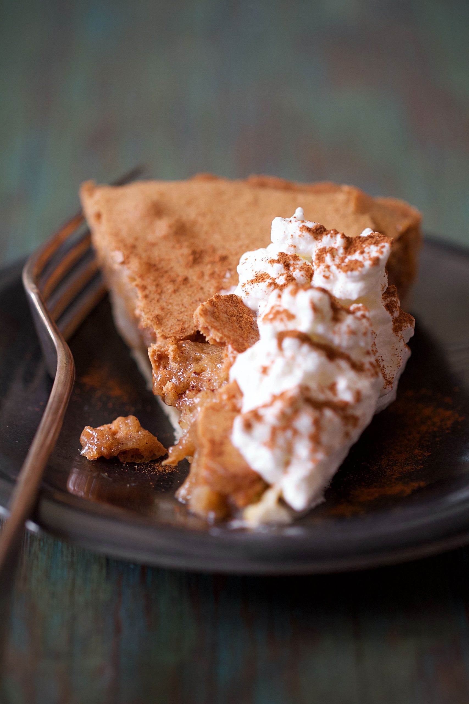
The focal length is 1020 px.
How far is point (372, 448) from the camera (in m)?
0.28
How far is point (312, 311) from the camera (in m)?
0.24
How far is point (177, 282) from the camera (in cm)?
30.6
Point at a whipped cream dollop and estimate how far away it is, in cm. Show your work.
Location: (314, 353)
Edge pixels: (293, 508), (333, 231)
Apparent size = √((333 - 293)² + (508 - 231)²) = 280 px
Physical size ≈ 6.8 cm
Depth = focal length · physical size / apparent size = 1020 · 6.8 / 280 = 24.8 cm
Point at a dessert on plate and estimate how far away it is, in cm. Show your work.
Location: (258, 324)
Edge pixels: (213, 177), (314, 504)
Apparent size = √((314 - 213)² + (504 - 177)²) = 342 px
Physical size ≈ 9.0 cm
Depth = focal length · physical size / apparent size = 1020 · 9.0 / 342 = 26.8 cm
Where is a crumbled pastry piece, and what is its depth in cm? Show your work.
Location: (121, 441)
Edge pixels: (79, 439), (164, 448)
Apparent size = √((164 - 79)² + (448 - 439)²) = 85 px
Physical size ≈ 2.3 cm
Depth = focal length · physical size / apparent size = 1020 · 2.3 / 85 = 27.6 cm
